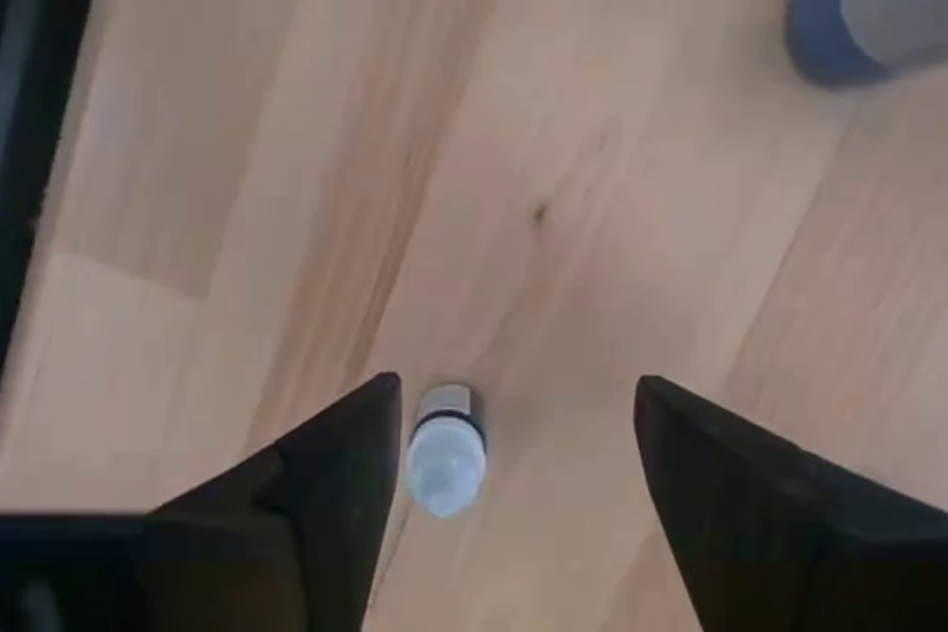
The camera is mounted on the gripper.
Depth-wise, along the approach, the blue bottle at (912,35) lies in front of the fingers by 2.8 cm.
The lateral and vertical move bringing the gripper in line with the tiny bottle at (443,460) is 1.6 cm to the left and 1.5 cm down.
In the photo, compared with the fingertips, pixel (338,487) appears lower.
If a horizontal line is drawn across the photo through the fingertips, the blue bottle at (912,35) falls above it.
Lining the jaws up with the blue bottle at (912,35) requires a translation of 7.7 cm to the right and 6.8 cm up.
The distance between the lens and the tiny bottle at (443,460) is 12.0 cm.
